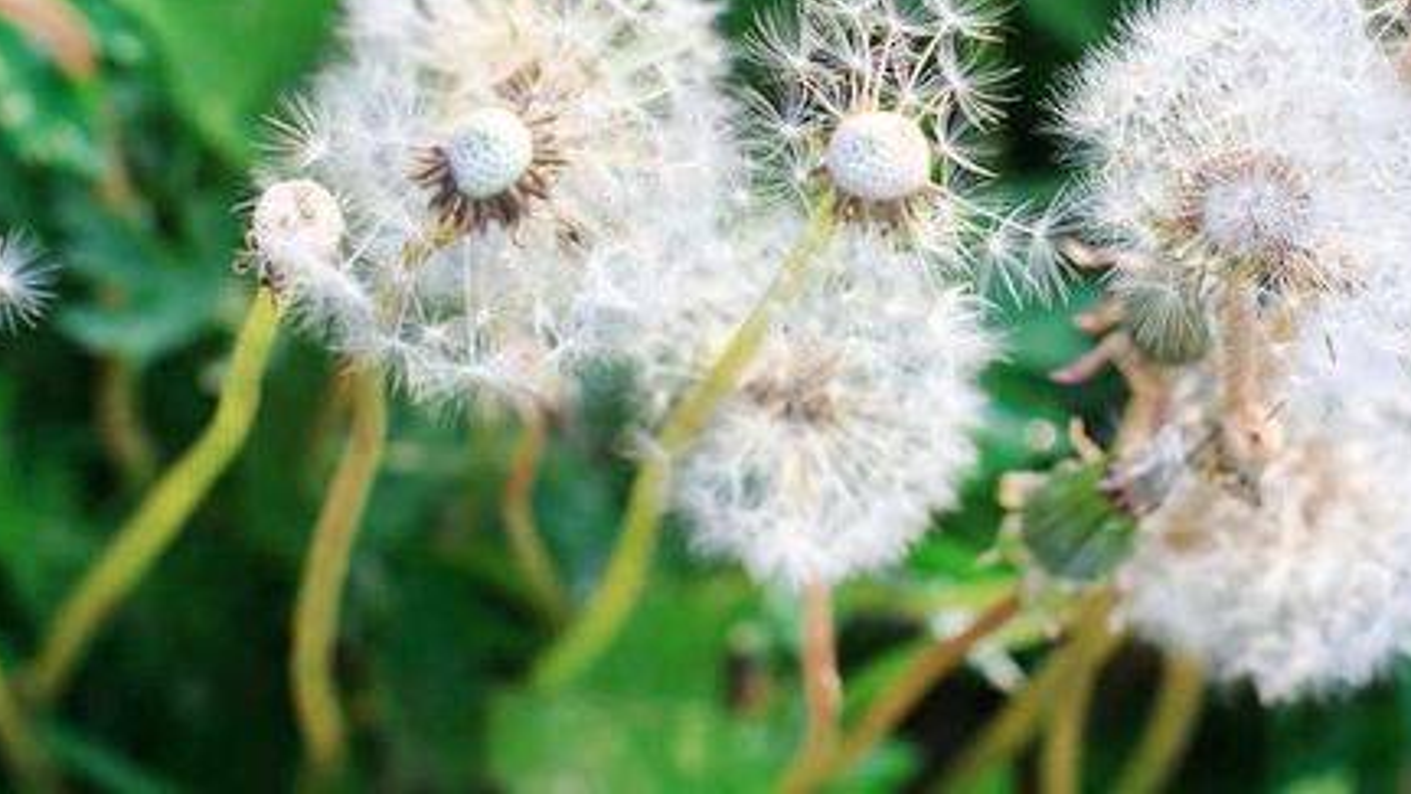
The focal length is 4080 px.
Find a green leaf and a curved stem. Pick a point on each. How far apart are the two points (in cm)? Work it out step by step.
Green leaf: at (220, 11), depth ≈ 45.8 cm
Curved stem: at (661, 475), depth ≈ 37.3 cm
Gap across the image ≈ 7.1 cm
Depth gap = 45.8 − 37.3 = 8.5 cm
Straight-line distance = √(gap across the image² + depth gap²) = √(7.1² + 8.5²) = 11.1 cm
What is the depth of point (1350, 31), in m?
0.33
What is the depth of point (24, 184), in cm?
45.9
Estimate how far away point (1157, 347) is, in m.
0.34
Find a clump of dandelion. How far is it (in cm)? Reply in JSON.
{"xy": [501, 138], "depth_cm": 33.2}
